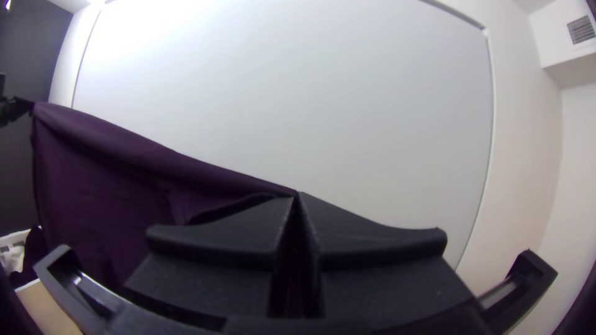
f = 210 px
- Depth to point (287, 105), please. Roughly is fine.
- around 0.48 m
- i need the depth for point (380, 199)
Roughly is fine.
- around 0.46 m
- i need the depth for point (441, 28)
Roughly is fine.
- around 0.47 m
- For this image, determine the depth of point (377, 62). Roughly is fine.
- around 0.48 m
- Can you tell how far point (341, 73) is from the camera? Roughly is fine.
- around 0.48 m
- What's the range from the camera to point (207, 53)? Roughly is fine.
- around 0.50 m
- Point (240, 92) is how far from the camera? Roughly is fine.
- around 0.49 m
